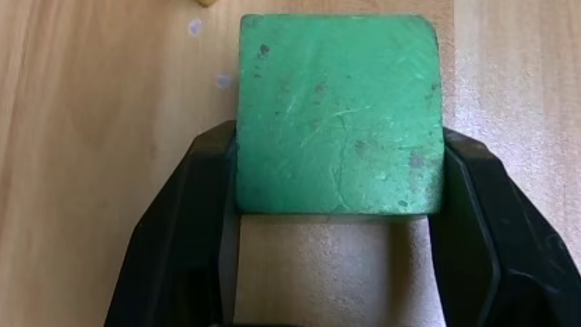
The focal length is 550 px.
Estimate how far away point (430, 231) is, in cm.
11.1
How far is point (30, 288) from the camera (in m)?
0.14
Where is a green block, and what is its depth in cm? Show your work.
Position in the image: (340, 127)
Edge pixels: (238, 115), (440, 115)
Apparent size = 440 - 238 = 202 px
True size ≈ 3.7 cm
Distance from the camera = focal length * true size / apparent size = 550 * 3.7 / 202 = 10.1 cm
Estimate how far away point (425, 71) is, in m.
0.10
